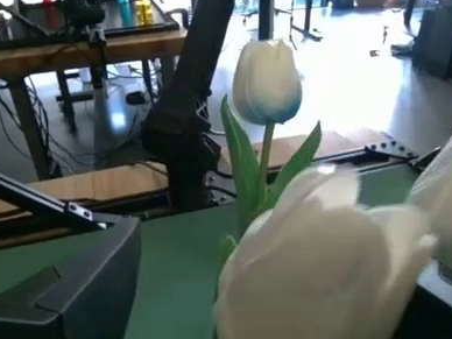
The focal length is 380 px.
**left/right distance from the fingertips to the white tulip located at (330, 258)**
right: 0.9 centimeters

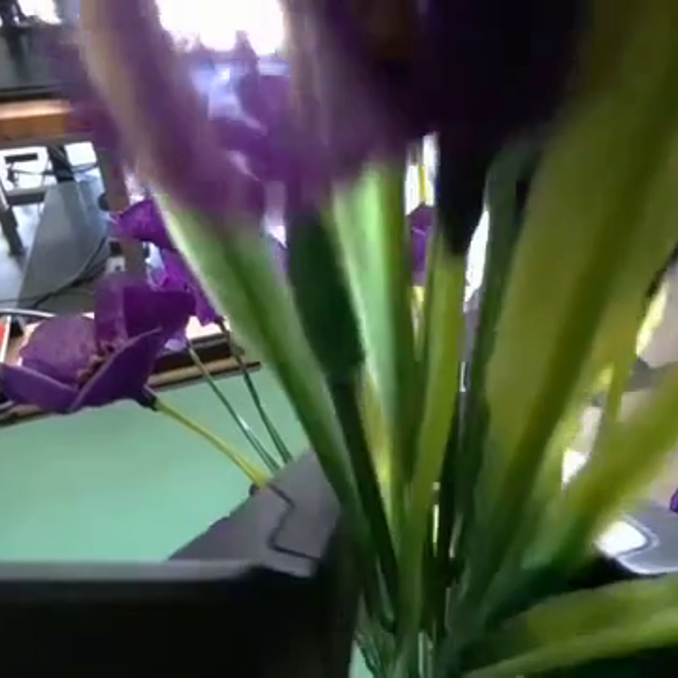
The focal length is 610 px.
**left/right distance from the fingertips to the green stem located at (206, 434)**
left: 15.3 centimeters

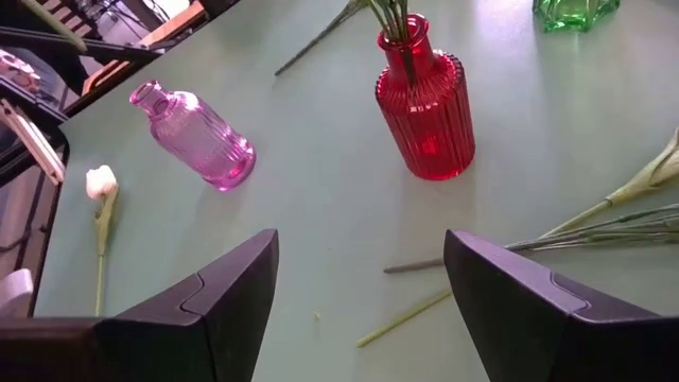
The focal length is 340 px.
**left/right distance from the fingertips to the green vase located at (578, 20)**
right: 19.7 centimeters

